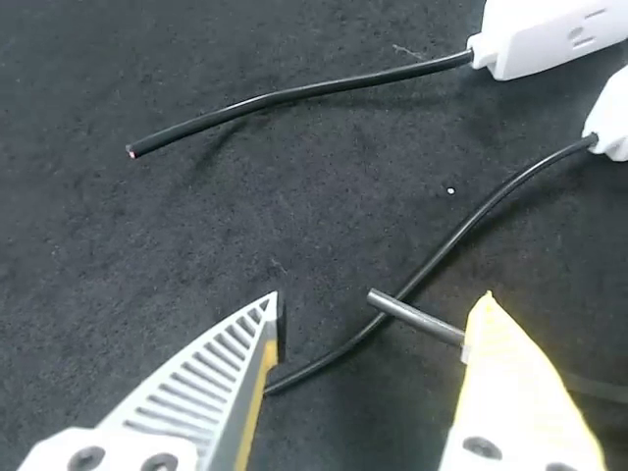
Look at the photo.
<question>For this image, determine the depth of the slotted socket at 559,33.</question>
<answer>Close to 148 millimeters.</answer>
<question>what is distance between point 363,257 and the slotted socket at 559,33</question>
<answer>99 millimeters</answer>
<question>What's the range from the camera to point 242,88?</question>
<answer>Looks like 181 millimeters.</answer>
<question>What's the distance from my viewpoint to point 204,249?</question>
<answer>Roughly 166 millimeters from the viewpoint.</answer>
<question>Point 467,16 is how far from point 204,249?</question>
<answer>Around 136 millimeters.</answer>
